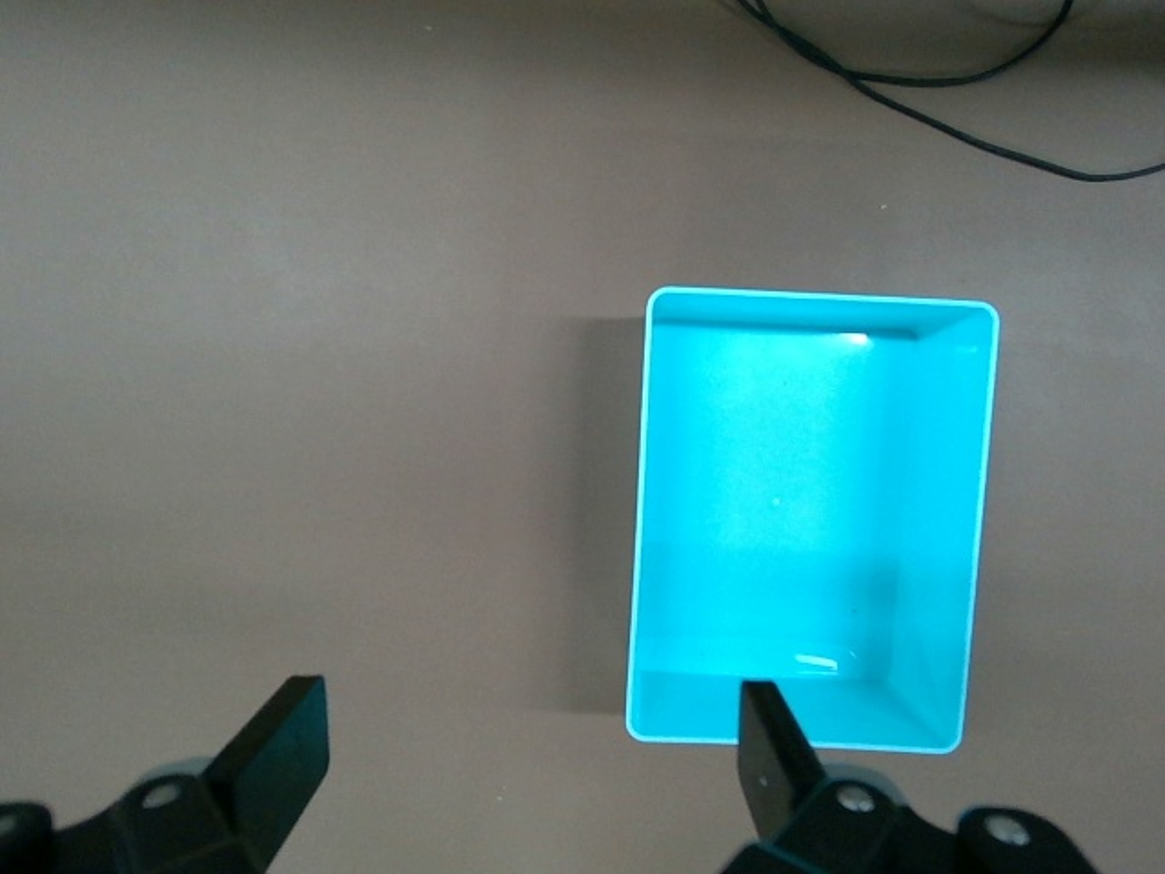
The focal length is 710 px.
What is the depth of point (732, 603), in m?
0.594
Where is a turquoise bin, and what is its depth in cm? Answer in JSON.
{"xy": [938, 528], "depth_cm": 52.3}
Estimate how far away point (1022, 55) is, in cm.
55.8
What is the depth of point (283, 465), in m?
0.591
